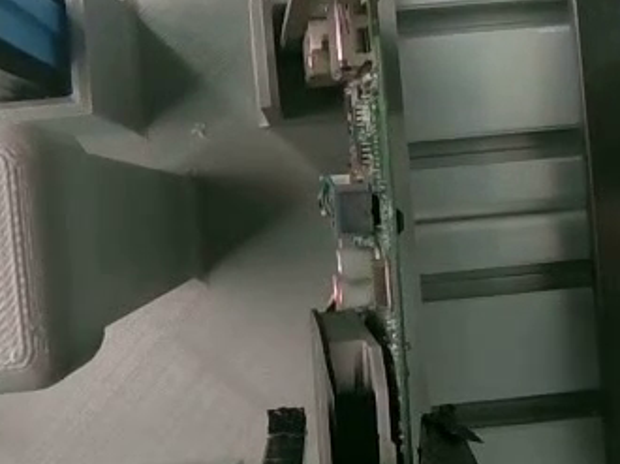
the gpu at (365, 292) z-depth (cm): 14.8
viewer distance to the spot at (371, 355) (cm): 14.2
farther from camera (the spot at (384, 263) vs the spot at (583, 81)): spot at (583, 81)
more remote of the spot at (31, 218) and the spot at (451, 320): spot at (451, 320)
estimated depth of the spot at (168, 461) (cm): 22.1
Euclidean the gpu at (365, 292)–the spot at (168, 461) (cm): 10.5
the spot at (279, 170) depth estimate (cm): 21.7
